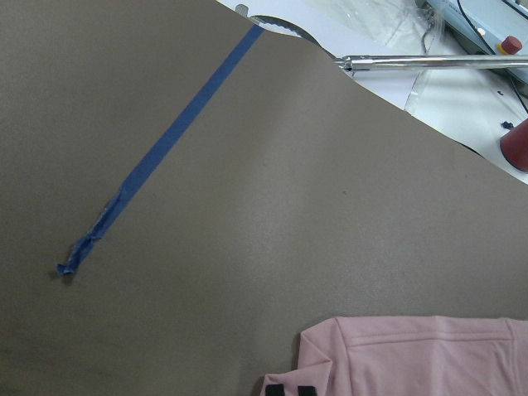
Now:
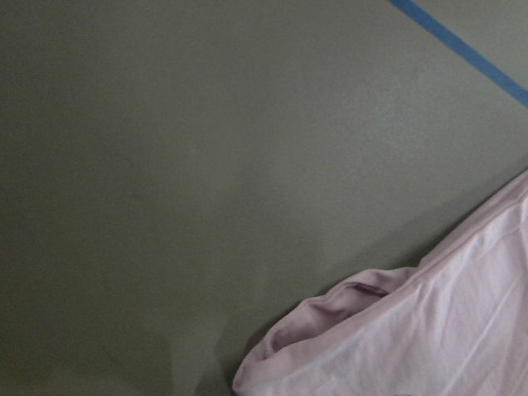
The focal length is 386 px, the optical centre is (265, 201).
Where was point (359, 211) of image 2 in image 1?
out of view
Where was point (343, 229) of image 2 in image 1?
out of view
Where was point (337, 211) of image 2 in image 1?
out of view
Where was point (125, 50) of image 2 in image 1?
out of view
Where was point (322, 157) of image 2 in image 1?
out of view
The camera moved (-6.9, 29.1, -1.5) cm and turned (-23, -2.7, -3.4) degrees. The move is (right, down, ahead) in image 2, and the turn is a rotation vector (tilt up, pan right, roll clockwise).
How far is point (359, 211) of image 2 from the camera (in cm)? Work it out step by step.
Same point in image 1: out of view, so can't triangulate
Depth by eye ≈ 19.4 cm
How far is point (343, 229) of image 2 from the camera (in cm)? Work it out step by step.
Same point in image 1: out of view, so can't triangulate
Depth by eye ≈ 19.1 cm
